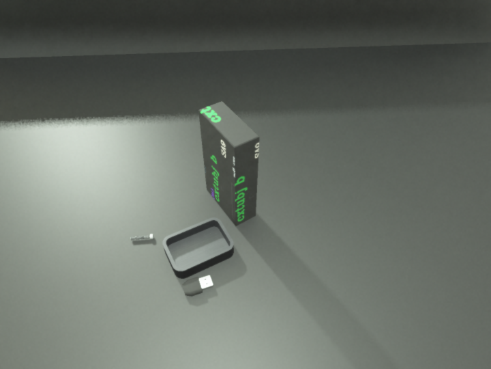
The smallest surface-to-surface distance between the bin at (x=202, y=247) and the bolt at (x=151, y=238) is 0.02 m.
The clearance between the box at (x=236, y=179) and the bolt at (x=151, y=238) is 0.09 m.
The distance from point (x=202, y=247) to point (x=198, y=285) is 0.05 m.
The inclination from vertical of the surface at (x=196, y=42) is 0°.
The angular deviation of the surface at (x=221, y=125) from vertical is 90°.
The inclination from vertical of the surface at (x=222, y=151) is 0°.
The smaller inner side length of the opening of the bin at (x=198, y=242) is 0.04 m.
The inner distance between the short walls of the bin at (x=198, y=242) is 0.06 m.
